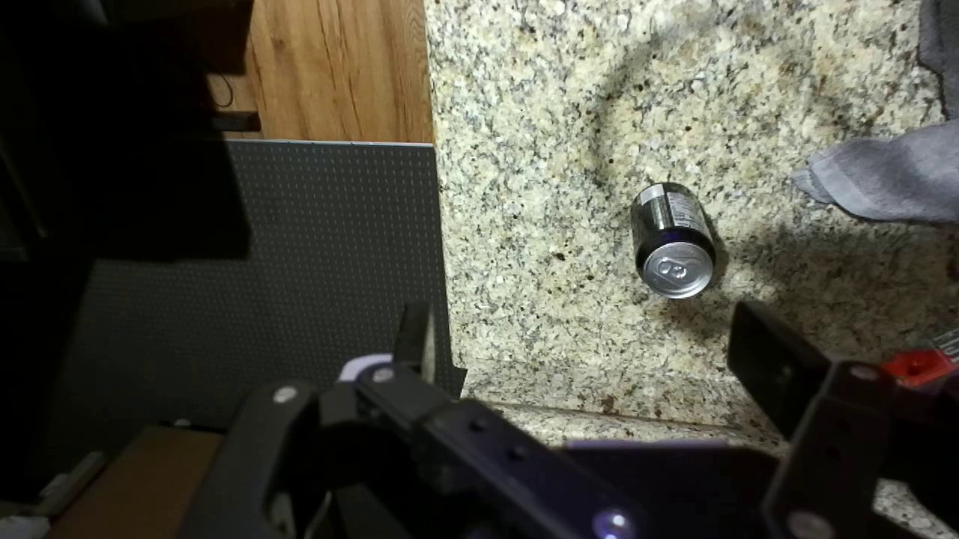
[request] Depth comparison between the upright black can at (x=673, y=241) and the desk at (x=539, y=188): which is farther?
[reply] The farther one is the desk.
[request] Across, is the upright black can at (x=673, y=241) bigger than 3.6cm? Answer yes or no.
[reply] yes
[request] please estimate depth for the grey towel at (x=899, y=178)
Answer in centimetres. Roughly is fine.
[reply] That's 44cm.
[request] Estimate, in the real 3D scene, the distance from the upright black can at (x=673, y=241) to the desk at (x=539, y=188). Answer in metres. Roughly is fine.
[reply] Roughly 0.17m in a straight line.
